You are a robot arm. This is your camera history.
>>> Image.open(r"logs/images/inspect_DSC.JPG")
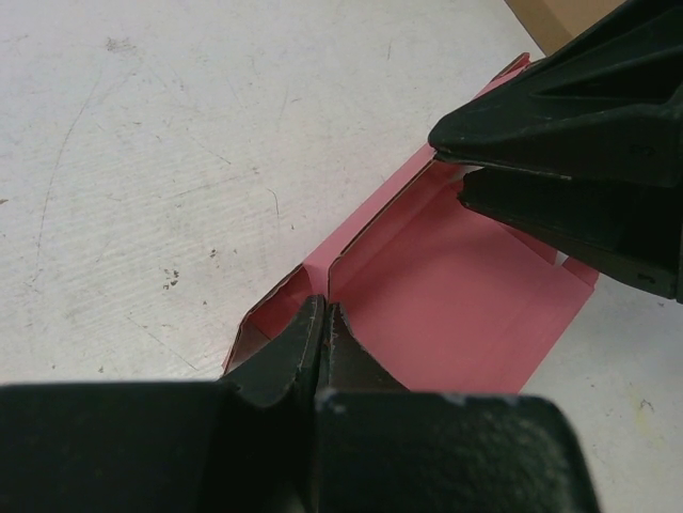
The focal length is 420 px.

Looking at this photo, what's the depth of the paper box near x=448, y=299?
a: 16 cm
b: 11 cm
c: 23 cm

c

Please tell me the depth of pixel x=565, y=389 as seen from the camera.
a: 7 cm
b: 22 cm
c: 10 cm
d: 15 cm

b

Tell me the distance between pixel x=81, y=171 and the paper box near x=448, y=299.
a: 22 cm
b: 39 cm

a

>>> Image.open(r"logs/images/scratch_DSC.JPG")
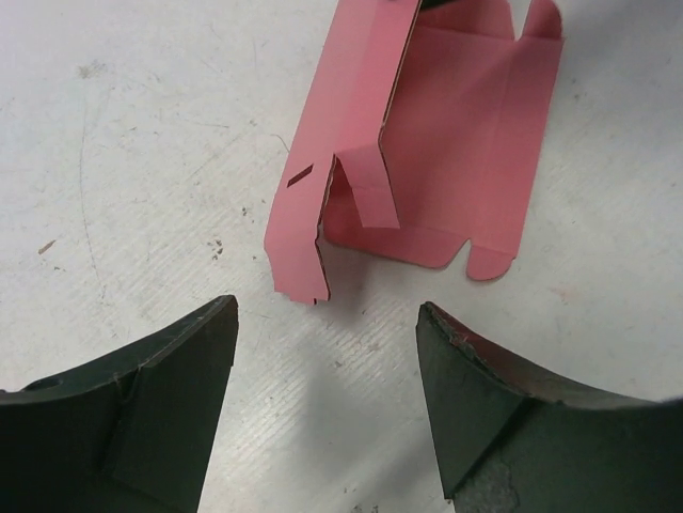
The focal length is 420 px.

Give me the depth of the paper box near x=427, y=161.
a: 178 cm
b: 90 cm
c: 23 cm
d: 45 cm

c

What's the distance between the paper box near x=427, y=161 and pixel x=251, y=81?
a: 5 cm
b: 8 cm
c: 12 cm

c

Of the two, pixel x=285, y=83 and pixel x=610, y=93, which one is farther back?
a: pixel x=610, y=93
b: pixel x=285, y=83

b

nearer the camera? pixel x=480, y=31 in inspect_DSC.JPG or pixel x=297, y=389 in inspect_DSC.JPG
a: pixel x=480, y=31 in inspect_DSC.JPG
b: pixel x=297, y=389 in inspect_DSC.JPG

b

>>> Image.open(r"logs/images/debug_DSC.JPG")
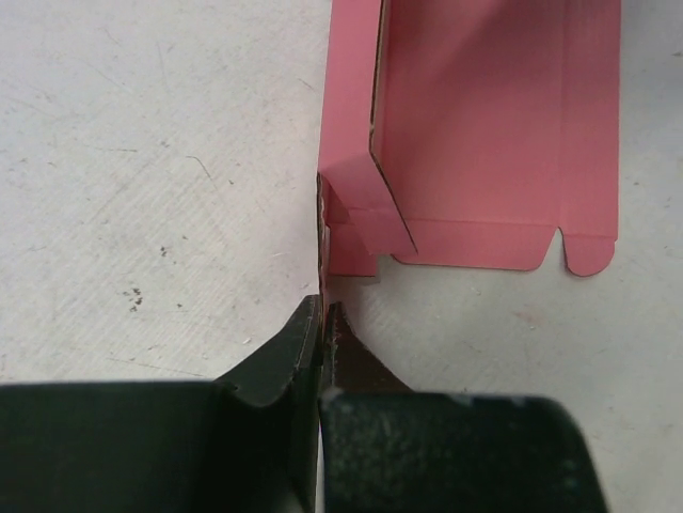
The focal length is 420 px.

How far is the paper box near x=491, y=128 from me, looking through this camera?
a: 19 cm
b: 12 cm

a

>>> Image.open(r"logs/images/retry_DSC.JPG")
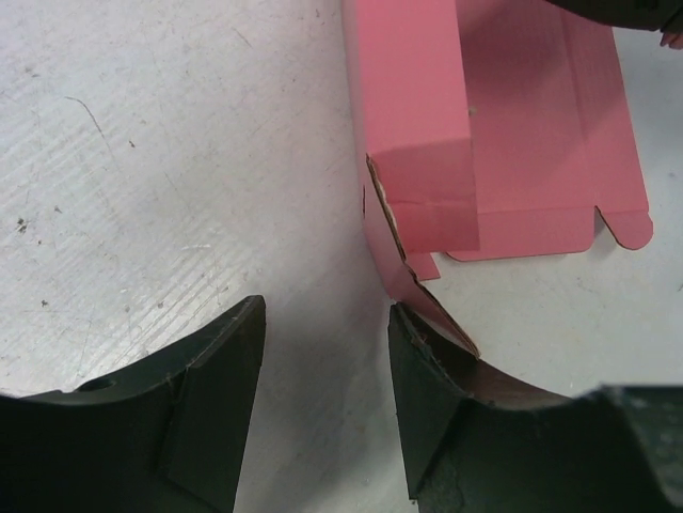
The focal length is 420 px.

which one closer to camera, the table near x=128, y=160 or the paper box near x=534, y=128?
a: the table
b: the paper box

a

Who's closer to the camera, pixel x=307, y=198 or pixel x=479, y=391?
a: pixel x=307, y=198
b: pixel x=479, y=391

b

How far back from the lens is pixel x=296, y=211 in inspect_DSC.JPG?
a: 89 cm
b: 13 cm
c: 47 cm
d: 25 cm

d

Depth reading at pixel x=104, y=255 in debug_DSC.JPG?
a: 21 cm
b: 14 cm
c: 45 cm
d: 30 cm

a

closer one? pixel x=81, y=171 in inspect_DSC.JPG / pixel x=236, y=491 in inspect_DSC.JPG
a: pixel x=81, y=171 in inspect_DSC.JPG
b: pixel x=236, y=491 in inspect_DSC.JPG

b

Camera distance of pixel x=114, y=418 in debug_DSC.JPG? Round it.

3 cm

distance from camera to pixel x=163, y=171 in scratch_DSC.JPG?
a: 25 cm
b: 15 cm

a

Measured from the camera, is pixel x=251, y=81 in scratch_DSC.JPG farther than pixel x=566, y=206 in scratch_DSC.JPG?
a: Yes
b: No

a

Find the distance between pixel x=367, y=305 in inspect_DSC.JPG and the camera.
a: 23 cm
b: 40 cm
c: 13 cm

a

